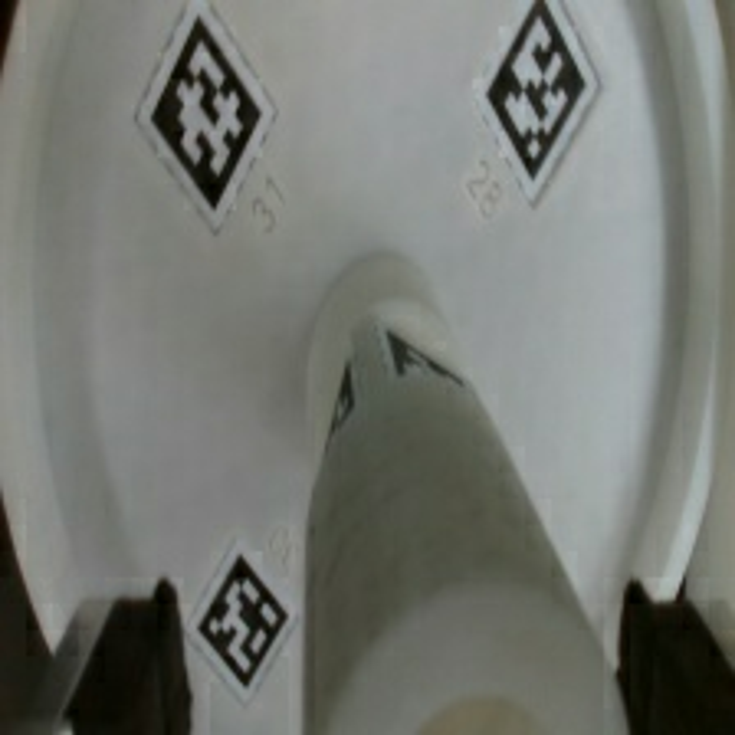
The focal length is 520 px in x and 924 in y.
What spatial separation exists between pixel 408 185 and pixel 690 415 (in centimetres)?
9.8

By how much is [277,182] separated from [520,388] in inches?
3.23

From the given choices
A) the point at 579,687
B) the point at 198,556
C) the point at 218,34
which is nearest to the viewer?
the point at 579,687

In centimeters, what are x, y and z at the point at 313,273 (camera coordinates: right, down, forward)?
(-1.7, -1.4, 14.9)

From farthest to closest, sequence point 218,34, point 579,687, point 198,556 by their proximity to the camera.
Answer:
point 198,556 > point 218,34 > point 579,687

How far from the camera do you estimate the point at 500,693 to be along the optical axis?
6.2cm

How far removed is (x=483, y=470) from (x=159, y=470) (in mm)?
111

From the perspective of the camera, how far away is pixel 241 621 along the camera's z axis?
6.57 inches

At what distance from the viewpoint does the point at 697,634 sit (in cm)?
7.4

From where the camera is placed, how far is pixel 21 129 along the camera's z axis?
0.125 metres

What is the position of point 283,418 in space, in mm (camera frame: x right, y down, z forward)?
(-27, 10, 156)

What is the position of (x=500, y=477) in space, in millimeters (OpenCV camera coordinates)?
(19, 10, 78)

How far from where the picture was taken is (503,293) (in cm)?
15.6

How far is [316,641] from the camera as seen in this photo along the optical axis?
2.88 inches

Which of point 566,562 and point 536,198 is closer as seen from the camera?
point 536,198

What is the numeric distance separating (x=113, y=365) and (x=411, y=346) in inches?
3.51

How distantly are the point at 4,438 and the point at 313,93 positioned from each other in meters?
0.096

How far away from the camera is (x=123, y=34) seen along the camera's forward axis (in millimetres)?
132

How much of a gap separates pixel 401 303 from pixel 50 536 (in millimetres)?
105

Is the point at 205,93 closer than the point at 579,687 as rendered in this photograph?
No

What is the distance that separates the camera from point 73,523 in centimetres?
15.0

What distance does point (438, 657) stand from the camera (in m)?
0.060

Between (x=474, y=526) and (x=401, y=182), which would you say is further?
(x=401, y=182)
